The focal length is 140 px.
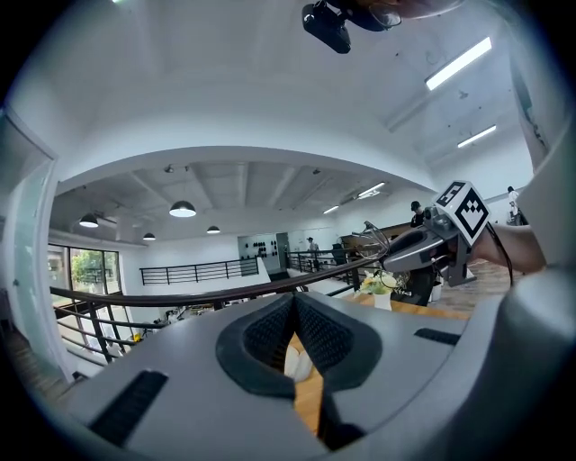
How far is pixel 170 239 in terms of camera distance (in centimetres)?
519.5

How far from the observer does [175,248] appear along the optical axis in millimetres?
5327

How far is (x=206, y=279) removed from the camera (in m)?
5.665

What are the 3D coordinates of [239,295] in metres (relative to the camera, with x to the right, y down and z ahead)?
(-0.389, 0.521, 0.957)

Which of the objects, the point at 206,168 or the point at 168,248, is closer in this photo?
the point at 206,168

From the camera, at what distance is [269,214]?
7.205m

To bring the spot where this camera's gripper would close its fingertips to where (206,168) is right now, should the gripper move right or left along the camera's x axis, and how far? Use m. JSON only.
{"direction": "left", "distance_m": 2.400}

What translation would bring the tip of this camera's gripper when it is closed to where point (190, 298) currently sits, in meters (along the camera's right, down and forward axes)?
(-0.754, 0.470, 0.709)

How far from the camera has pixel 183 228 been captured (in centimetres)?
546.6

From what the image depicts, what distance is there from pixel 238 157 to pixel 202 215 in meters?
5.983

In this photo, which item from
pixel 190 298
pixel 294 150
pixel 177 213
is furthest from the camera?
pixel 177 213

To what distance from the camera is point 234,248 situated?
6496 mm

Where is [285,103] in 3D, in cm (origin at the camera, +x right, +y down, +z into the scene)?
(-5.3, -159.0, 136.3)

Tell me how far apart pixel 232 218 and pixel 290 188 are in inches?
128.04

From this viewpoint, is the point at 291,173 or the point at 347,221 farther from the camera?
the point at 347,221

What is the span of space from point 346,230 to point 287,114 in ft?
23.205

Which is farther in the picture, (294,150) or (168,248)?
(168,248)

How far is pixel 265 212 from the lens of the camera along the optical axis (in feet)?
23.411

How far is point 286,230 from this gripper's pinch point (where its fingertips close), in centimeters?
735.3

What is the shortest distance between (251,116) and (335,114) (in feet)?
4.355

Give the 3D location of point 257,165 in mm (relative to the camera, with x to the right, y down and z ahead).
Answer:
(-979, -1951, 3869)

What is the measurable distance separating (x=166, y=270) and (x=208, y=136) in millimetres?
7196

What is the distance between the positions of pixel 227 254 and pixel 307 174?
17.069 feet

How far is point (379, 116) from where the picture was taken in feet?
7.090

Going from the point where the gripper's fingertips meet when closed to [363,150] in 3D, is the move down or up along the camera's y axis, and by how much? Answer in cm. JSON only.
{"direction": "up", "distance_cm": 122.2}

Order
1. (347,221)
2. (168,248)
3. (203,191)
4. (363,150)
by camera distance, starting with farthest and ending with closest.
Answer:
(347,221)
(168,248)
(203,191)
(363,150)

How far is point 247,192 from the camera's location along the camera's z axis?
5.387 metres
